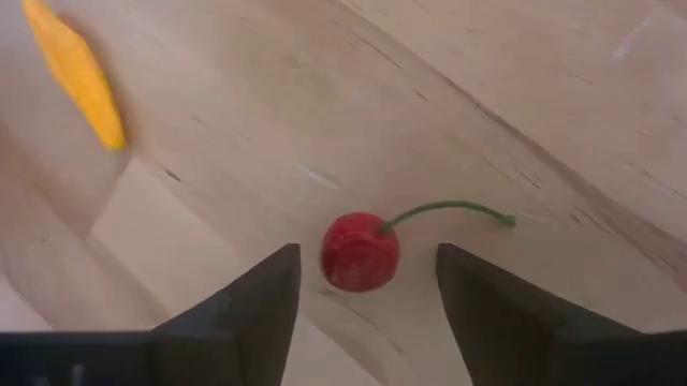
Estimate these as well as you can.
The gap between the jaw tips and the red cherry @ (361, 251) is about 1 cm.
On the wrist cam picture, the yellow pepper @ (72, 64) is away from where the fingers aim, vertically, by 6 cm up.
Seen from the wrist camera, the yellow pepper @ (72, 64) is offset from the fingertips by 11 cm to the left.
